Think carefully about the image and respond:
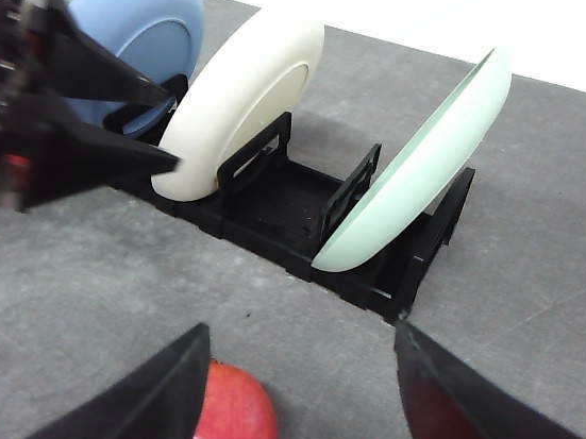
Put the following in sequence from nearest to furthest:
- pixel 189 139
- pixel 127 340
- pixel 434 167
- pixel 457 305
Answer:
pixel 434 167 → pixel 189 139 → pixel 127 340 → pixel 457 305

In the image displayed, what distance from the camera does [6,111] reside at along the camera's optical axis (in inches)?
9.09

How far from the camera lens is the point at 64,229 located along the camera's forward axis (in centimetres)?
43.0

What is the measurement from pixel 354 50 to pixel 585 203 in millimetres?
382

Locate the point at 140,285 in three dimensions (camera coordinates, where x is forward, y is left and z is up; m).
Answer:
(0.387, 0.121, -0.053)

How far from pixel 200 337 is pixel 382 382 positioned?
25.0 cm

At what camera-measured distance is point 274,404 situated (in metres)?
0.32

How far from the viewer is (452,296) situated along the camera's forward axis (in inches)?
15.28

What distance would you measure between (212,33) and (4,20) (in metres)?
0.51

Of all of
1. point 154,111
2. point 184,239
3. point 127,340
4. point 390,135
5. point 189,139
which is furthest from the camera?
point 390,135

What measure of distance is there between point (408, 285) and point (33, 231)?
12.71 inches

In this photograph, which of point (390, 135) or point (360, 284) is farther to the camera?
point (390, 135)

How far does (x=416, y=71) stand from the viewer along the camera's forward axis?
0.66 m

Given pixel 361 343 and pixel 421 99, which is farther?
pixel 421 99

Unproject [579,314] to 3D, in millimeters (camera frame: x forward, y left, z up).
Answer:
(378, -227, -75)

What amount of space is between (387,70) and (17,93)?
0.52 m

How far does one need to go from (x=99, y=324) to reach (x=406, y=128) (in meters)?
0.39

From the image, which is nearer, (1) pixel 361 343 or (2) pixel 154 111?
(1) pixel 361 343

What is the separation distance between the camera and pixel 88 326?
0.36 metres

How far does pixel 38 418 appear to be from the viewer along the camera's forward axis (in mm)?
309

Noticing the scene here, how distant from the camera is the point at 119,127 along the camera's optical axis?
0.44 meters

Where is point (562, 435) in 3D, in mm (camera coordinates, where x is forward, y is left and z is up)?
(73, -41, -33)

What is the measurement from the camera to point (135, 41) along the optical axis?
0.38m
